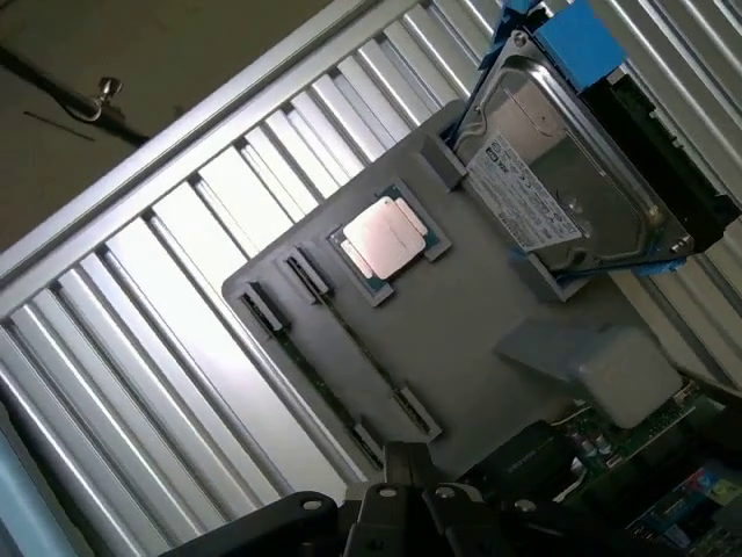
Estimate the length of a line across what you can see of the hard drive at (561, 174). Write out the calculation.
Physical size ≈ 10.8 cm
Endpoints: (473, 100), (663, 260)
Apparent size = √((663 − 473)² + (260 − 100)²) = 248 px
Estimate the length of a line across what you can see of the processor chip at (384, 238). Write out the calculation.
Physical size ≈ 4.3 cm
Endpoints: (363, 211), (405, 265)
Apparent size = √((405 − 363)² + (265 − 211)²) = 68 px
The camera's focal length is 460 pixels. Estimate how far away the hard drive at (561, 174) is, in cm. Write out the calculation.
Depth = focal length × physical size / apparent size = 460 × 10.8 / 248 = 20.0 cm
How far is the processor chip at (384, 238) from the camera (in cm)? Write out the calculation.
Depth = focal length × physical size / apparent size = 460 × 4.3 / 68 = 29.1 cm
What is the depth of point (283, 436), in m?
0.305
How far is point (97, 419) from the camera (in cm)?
30.4
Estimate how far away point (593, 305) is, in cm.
30.3
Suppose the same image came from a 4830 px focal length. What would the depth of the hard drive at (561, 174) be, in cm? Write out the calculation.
Depth = focal length × physical size / apparent size = 4830 × 10.8 / 248 = 210.3 cm
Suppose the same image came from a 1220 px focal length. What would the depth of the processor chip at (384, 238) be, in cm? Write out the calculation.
Depth = focal length × physical size / apparent size = 1220 × 4.3 / 68 = 77.1 cm
